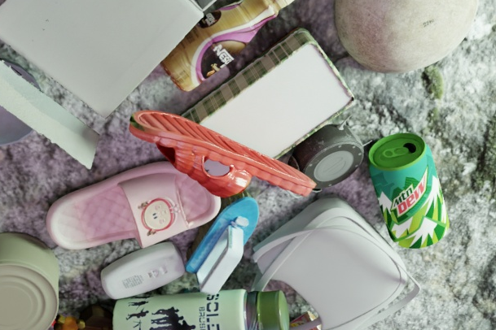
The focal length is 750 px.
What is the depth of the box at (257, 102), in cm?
91.1
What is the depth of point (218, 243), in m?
0.96
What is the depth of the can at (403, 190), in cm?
99.5
